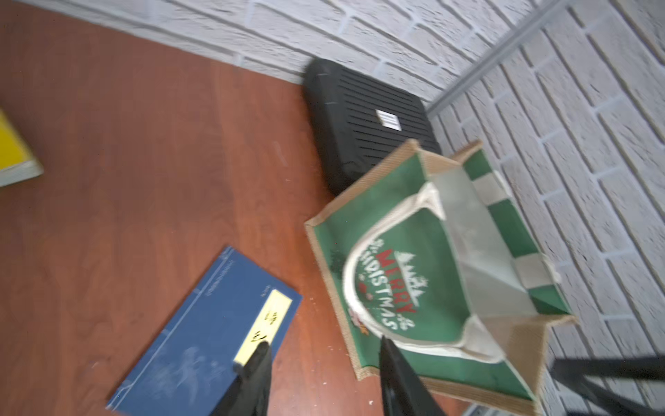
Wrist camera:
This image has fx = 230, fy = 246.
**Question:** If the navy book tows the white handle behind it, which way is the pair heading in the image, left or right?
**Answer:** left

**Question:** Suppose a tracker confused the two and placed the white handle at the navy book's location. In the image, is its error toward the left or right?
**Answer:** left

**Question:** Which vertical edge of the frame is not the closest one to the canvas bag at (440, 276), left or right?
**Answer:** left

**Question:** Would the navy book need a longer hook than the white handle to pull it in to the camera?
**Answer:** yes

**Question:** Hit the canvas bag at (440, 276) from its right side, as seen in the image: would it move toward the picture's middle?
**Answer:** yes

